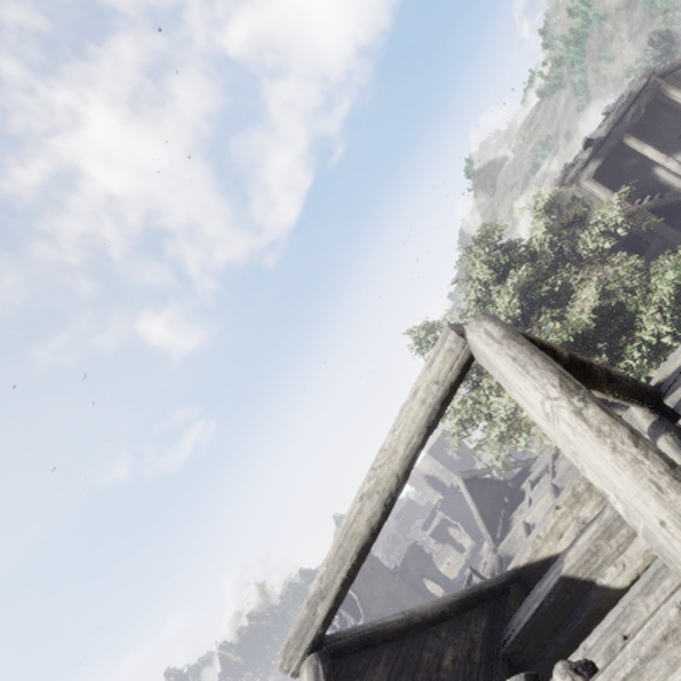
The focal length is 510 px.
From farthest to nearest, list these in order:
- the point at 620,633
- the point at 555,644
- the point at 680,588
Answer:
1. the point at 555,644
2. the point at 620,633
3. the point at 680,588

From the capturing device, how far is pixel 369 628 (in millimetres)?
7289

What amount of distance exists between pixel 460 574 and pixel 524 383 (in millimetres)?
54963

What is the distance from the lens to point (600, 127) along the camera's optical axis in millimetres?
20735

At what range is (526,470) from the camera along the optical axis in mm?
31814

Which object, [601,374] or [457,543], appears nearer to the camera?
[601,374]

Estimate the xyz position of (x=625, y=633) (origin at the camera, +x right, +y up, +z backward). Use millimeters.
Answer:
(2975, -3024, -5024)

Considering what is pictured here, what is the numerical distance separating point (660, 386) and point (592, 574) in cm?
359

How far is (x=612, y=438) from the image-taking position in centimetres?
310

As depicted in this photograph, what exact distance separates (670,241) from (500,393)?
35.5ft

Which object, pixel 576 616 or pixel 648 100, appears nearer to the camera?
pixel 576 616

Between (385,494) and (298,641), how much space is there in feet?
8.06

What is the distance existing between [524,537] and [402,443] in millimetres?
20268

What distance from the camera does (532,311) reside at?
17.8 meters

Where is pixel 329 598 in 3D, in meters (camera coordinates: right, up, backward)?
(-0.07, -3.13, -6.37)

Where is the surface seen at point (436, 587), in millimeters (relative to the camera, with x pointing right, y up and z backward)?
(12552, -30738, -63595)

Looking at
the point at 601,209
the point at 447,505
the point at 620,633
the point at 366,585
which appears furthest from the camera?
the point at 447,505

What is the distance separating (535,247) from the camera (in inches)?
648

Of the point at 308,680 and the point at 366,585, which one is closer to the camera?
the point at 308,680

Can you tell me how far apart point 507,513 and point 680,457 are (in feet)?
80.9

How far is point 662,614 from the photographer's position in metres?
2.82

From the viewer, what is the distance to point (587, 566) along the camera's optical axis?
706 centimetres

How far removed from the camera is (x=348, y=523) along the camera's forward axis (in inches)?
241
